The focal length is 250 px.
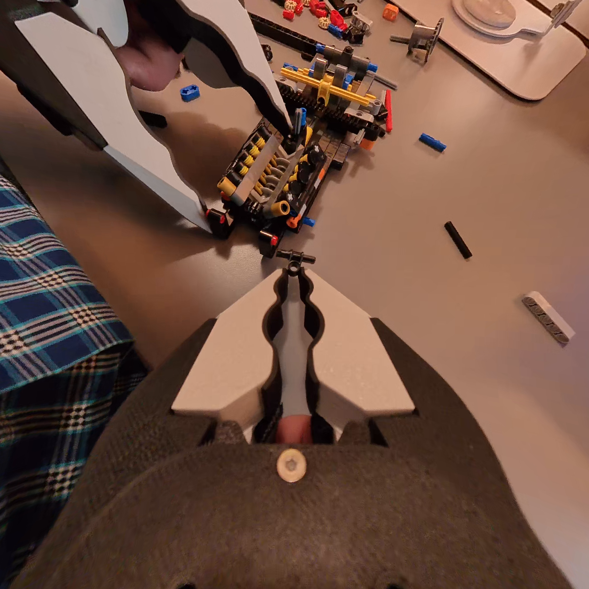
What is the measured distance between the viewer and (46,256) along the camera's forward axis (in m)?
0.103

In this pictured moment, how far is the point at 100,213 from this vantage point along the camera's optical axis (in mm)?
158

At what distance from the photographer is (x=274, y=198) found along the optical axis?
5.70 inches

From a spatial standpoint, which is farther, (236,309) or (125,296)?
(125,296)

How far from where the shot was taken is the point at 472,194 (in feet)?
0.677

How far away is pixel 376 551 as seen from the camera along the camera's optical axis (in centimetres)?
3.9

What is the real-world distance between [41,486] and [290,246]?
0.163 m

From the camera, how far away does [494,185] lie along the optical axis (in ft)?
0.698

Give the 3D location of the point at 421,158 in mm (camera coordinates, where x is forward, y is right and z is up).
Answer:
(211, 109, 116)

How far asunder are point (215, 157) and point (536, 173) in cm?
28.1

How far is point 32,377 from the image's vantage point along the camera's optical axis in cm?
7.9

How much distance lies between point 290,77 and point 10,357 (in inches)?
9.07

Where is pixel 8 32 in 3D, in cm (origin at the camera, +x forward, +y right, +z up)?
(8.7, -10.1, 9.2)

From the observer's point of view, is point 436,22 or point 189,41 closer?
point 189,41

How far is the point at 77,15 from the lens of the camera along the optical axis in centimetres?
10.4

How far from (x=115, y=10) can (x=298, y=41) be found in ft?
0.549
